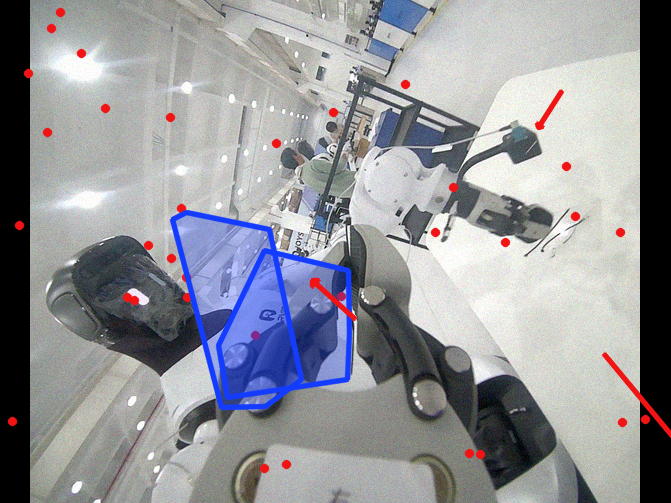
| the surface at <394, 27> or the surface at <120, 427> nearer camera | the surface at <120, 427> |
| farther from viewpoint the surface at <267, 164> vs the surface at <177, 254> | the surface at <267, 164> |
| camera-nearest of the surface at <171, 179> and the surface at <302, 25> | the surface at <171, 179> |
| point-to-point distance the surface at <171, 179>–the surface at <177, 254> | 156 centimetres |
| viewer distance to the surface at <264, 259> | 616 centimetres |
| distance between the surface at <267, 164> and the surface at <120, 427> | 639 centimetres |
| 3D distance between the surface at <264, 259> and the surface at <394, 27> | 613 centimetres |
